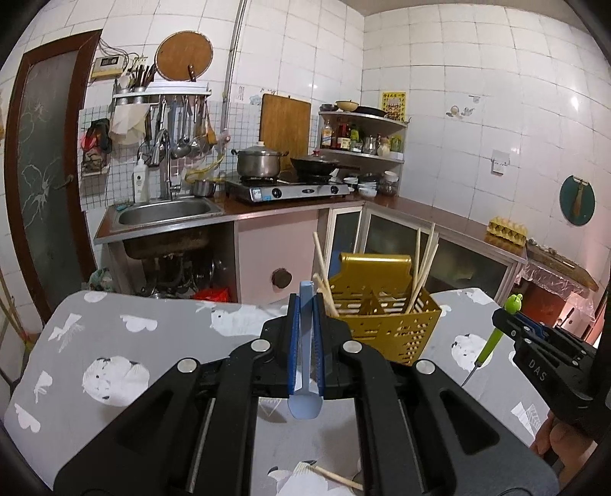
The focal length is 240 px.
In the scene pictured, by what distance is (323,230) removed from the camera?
1424 millimetres

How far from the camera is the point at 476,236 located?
104.6cm

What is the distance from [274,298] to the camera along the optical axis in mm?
1402

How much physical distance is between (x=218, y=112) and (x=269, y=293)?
1165 mm

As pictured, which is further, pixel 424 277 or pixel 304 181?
pixel 304 181

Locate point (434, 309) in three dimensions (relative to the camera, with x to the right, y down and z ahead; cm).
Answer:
(17.1, 8.8, 27.2)

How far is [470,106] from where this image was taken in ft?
4.044

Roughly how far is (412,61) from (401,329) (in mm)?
2242

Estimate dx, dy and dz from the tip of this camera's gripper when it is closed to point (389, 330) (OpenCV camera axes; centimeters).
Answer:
(10.2, 7.1, 12.9)

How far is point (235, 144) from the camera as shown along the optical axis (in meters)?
1.418

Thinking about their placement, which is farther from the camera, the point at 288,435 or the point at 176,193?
the point at 176,193

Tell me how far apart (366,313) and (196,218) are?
0.807 m

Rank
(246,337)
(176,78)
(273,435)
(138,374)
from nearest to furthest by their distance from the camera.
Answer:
1. (273,435)
2. (138,374)
3. (246,337)
4. (176,78)

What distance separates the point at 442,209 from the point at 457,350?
160.8 cm

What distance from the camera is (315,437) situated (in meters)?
0.208

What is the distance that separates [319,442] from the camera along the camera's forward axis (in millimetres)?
202

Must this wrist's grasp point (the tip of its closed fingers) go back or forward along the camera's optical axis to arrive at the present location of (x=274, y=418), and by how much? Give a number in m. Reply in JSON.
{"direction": "forward", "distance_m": 0.098}

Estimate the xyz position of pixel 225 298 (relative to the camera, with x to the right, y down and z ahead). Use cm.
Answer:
(-43.2, 29.9, 121.0)

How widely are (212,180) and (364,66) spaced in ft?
6.163

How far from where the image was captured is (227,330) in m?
0.359

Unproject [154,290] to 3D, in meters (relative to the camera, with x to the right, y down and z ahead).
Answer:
(-0.857, 0.268, 1.128)

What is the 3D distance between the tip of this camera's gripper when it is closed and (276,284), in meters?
1.260

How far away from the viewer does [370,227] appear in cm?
157.0

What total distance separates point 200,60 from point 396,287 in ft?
5.156

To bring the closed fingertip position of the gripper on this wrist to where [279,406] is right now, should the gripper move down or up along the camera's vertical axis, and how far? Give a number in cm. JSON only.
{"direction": "down", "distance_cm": 17.3}

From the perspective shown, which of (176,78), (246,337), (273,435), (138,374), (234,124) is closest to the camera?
(273,435)

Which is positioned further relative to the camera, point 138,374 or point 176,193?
point 176,193
